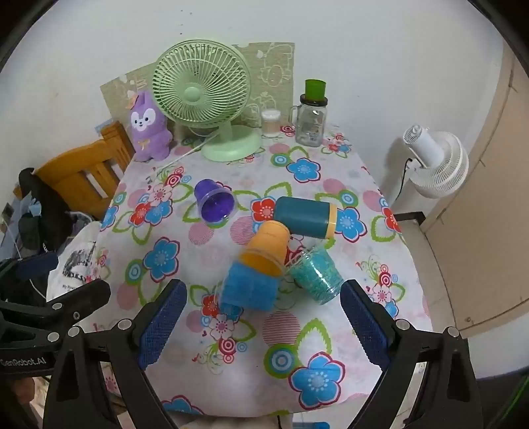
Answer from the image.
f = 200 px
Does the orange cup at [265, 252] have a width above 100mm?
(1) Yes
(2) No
2

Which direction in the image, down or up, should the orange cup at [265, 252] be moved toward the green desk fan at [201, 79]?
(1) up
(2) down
1

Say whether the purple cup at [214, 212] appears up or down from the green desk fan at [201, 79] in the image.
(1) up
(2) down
2

